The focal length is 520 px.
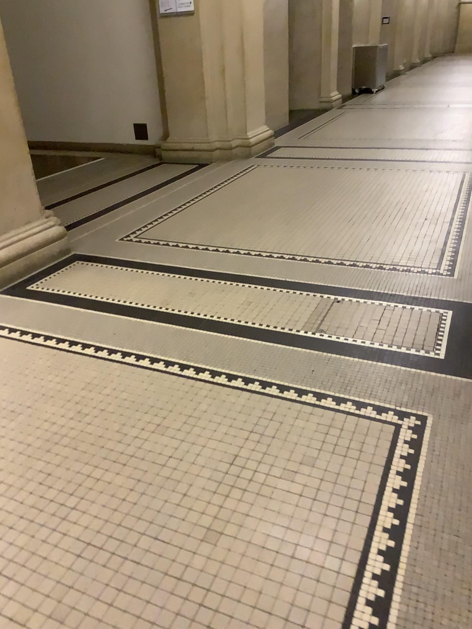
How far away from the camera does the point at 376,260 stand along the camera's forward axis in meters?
3.35

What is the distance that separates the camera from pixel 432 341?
240 centimetres

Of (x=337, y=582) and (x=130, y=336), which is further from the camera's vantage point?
(x=130, y=336)

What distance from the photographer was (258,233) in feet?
13.0

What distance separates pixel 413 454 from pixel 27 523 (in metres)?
1.26

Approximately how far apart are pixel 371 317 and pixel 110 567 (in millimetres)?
1716

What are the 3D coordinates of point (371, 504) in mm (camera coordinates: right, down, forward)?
(419, 602, 1605)

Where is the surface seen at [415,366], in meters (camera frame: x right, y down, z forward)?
(0.78, 0.25, 2.26)

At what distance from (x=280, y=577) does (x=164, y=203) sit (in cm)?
379

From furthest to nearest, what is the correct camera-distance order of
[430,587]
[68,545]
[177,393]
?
[177,393]
[68,545]
[430,587]

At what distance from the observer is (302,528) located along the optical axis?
5.05ft

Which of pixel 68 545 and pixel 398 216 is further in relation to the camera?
pixel 398 216

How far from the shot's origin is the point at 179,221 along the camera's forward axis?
4293 millimetres

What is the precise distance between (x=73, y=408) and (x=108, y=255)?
172 centimetres

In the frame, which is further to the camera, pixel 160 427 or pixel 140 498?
pixel 160 427

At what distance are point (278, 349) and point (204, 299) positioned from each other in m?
0.68

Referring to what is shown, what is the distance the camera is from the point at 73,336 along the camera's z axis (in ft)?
8.69

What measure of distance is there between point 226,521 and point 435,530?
610 millimetres

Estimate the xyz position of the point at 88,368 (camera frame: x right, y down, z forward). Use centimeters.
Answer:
(-67, 28, 238)

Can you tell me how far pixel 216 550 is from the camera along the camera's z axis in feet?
4.88

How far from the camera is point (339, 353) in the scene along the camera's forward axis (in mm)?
2375

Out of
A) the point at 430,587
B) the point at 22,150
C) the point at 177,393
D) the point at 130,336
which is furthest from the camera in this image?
the point at 22,150

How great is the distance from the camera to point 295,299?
2891 mm
